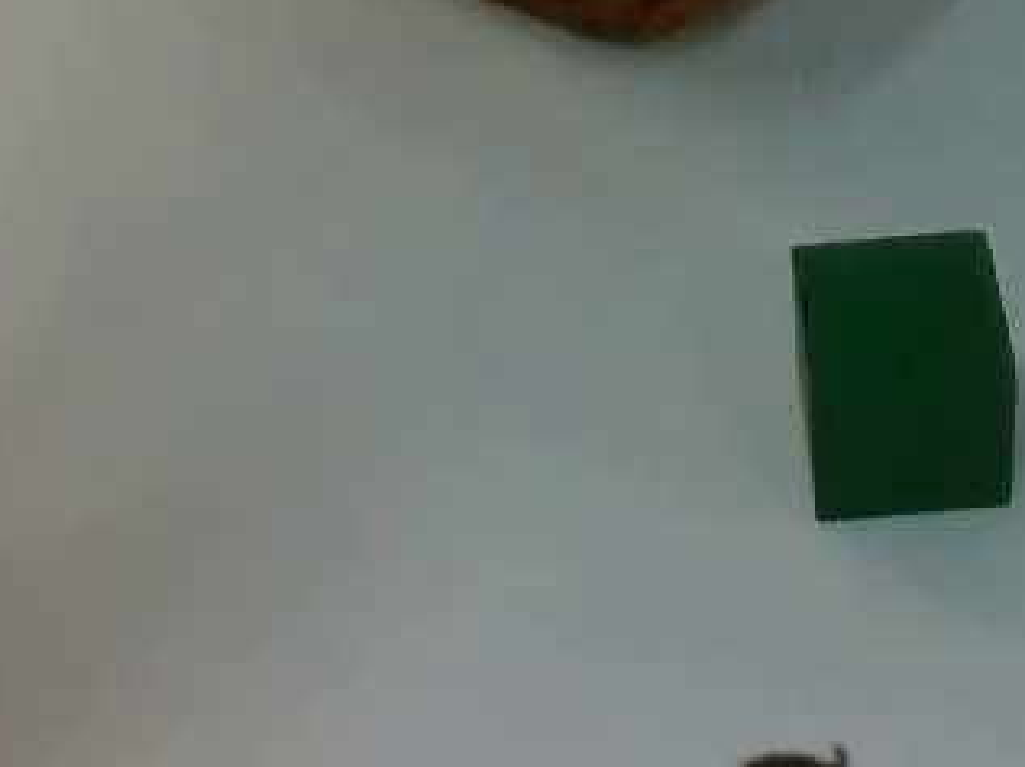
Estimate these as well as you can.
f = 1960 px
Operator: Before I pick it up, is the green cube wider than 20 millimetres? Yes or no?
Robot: Yes
